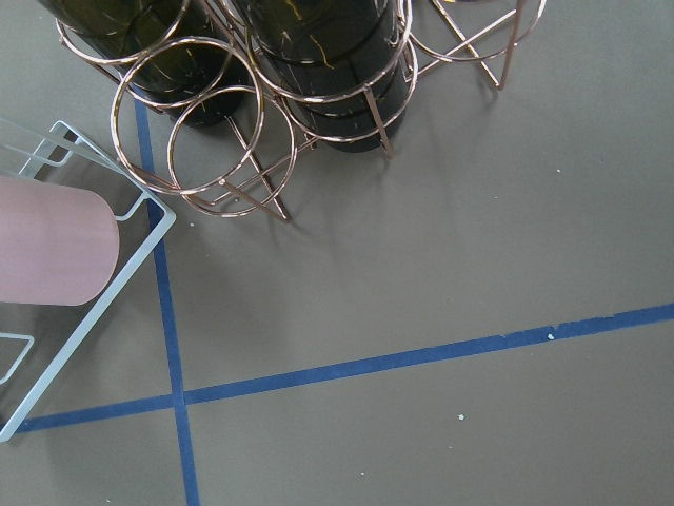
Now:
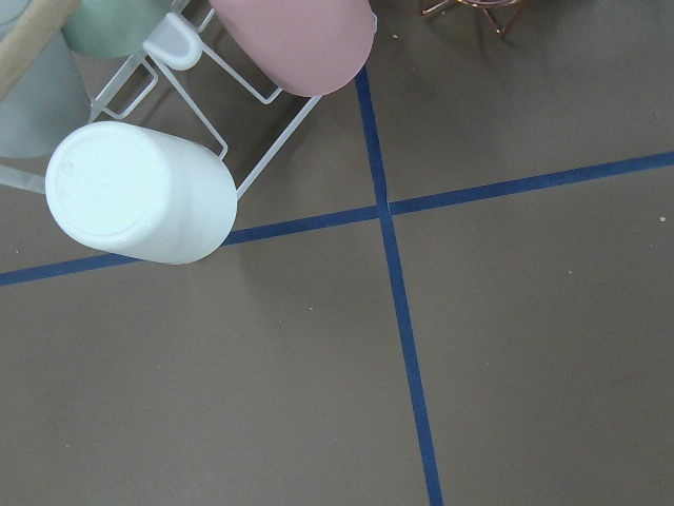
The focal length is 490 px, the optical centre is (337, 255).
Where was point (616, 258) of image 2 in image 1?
[412, 460]
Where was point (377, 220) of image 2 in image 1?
[172, 410]
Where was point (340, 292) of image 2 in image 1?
[135, 484]
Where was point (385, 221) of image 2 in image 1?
[180, 411]
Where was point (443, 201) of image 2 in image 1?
[235, 391]
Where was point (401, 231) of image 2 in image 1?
[195, 422]
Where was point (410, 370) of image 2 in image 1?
out of view
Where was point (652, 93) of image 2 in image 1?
[445, 276]
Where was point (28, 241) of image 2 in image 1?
out of view
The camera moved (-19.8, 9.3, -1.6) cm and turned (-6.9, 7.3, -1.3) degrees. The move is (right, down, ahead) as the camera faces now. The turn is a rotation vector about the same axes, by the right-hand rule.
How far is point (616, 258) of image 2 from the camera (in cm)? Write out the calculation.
Same point in image 1: (412, 460)
Lens distortion: small
Without the rotation = (412, 460) rotated by (6.9, -7.3, 1.3) degrees = (343, 393)
Parallax in x = 343 - 616 = -273 px
Pixels from centre = 343 - 337 = 6 px
Depth = (focal length · move right - pixels from centre · move ahead) / parallax = (490 · (-19.8) - 6 · (-1.6)) / (-273) = (-9702 - (-9.6)) / (-273) = -9692.4 / (-273) = 35.5 cm
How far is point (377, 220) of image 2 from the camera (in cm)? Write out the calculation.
Same point in image 1: (172, 410)
Lens distortion: small
Without the rotation = (172, 410) rotated by (6.9, -7.3, 1.3) degrees = (102, 349)
Parallax in x = 102 - 377 = -275 px
Pixels from centre = 102 - 337 = -235 px
Depth = (focal length · move right - pixels from centre · move ahead) / parallax = (490 · (-19.8) - (-235) · (-1.6)) / (-275) = (-9702 - 376) / (-275) = -10078 / (-275) = 36.6 cm
